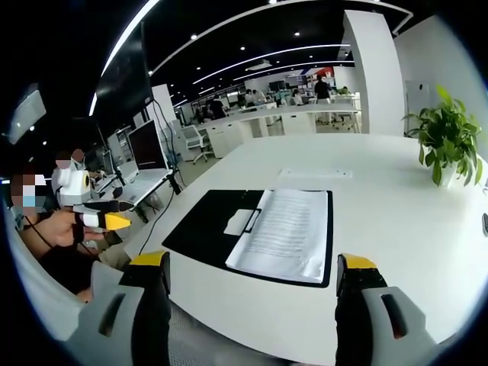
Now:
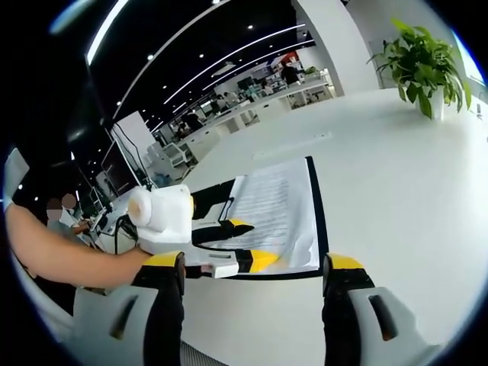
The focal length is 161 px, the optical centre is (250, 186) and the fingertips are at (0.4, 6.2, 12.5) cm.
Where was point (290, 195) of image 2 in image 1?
[310, 222]
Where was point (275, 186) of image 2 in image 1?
[299, 210]
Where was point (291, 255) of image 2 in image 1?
[305, 268]
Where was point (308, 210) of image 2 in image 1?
[322, 237]
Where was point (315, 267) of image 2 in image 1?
[320, 281]
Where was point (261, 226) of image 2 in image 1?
[282, 239]
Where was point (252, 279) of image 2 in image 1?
[269, 280]
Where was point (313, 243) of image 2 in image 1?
[322, 263]
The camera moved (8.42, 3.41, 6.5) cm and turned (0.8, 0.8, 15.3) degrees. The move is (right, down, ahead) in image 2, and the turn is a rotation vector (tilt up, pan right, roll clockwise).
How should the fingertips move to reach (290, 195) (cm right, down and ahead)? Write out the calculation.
Match in image 1: (310, 222)
Lens distortion: too large to triangulate
Estimated depth ≈ 31.7 cm
Right of the camera ≈ 8.1 cm
Down from the camera ≈ 1.8 cm
From the fingertips = (right, down, depth) − fingertips = (8.1, 1.8, 31.7) − (0.4, 6.2, 12.5) = (7.7, -4.4, 19.2) cm
Between the fingers? no
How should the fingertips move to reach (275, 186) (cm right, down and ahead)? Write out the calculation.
Match in image 1: (299, 210)
Lens distortion: too large to triangulate
Estimated depth ≈ 36.4 cm
Right of the camera = (x − centre x) × depth ÷ focal length = (275 − 250) × 36.4 ÷ 161 = 5.7 cm
Down from the camera = (y − centre y) × depth ÷ focal length = (186 − 186) × 36.4 ÷ 161 = 0.0 cm
From the fingertips = (right, down, depth) − fingertips = (5.7, 0.0, 36.4) − (0.4, 6.2, 12.5) = (5.3, -6.2, 23.9) cm
Between the fingers? no
